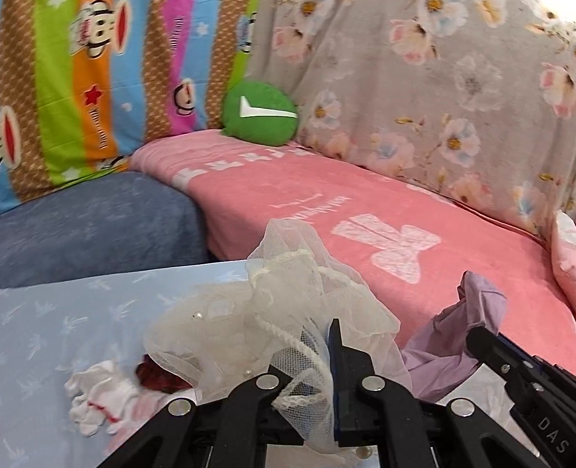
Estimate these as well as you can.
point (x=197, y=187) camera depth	76.7 centimeters
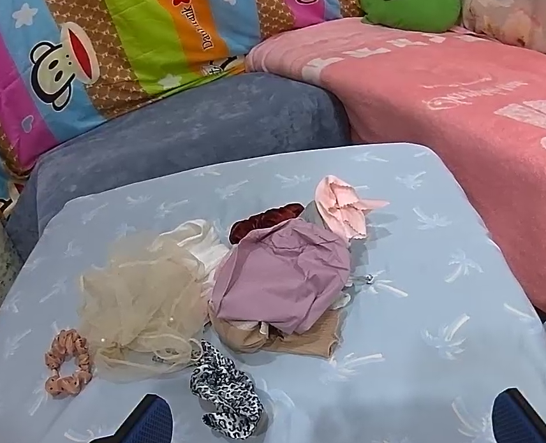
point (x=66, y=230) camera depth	59.9 centimeters
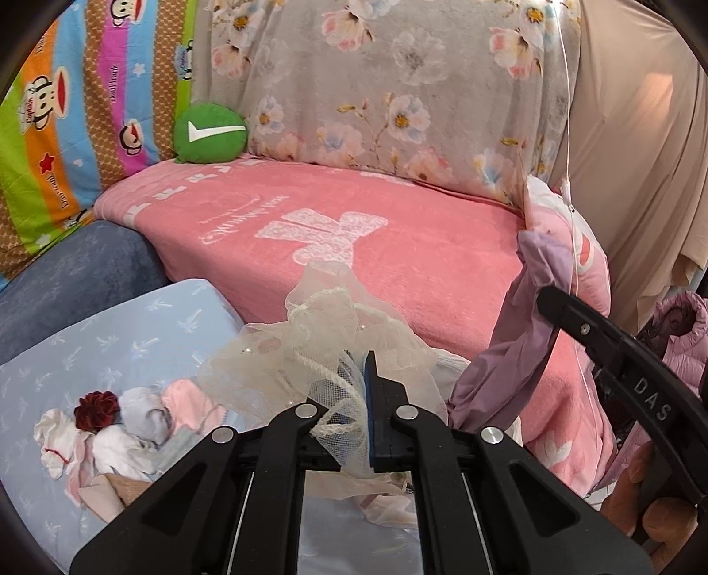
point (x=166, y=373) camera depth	29.0 centimeters
